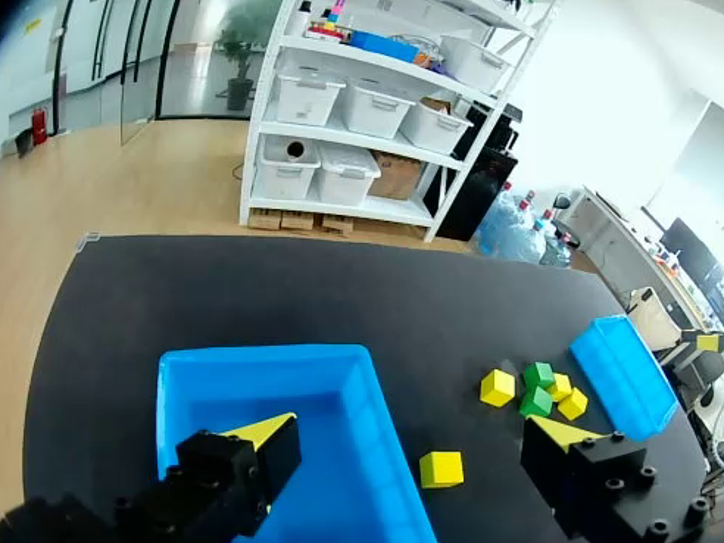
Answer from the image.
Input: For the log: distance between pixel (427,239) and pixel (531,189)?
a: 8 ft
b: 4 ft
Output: b
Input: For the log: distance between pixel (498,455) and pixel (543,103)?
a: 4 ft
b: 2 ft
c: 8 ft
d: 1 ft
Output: c
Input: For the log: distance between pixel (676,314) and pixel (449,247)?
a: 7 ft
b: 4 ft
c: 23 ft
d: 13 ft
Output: a
